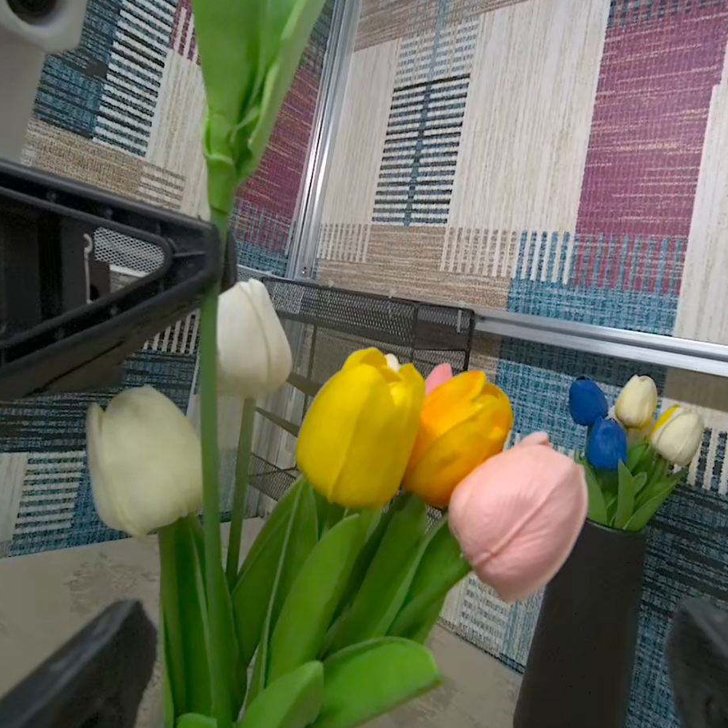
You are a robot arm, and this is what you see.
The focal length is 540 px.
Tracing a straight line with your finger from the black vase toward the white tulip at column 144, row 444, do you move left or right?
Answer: left
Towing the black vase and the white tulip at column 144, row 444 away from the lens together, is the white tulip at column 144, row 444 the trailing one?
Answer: yes
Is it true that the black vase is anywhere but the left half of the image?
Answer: yes
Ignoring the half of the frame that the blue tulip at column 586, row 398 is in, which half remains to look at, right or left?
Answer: left
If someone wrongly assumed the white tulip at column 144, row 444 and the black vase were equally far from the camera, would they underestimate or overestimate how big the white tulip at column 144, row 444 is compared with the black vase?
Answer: overestimate
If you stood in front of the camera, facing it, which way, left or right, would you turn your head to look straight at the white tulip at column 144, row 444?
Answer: right
